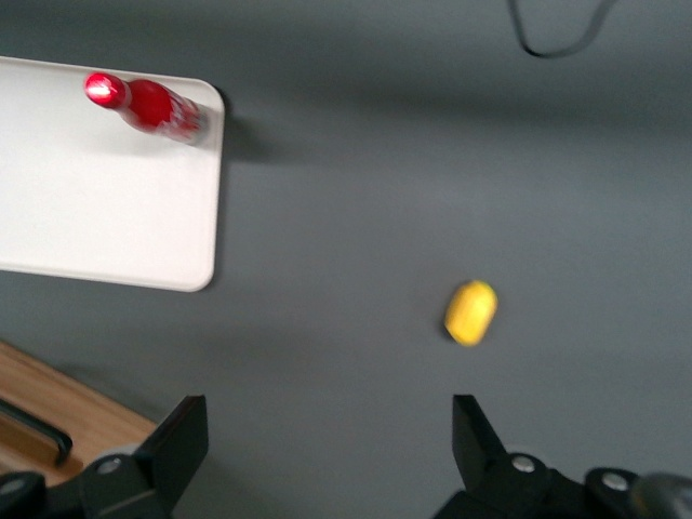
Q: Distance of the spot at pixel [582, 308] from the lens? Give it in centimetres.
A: 55.9cm
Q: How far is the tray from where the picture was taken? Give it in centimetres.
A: 53.4cm
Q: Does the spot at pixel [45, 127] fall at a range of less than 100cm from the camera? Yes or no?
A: Yes
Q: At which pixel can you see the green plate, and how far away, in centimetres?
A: Green plate not visible
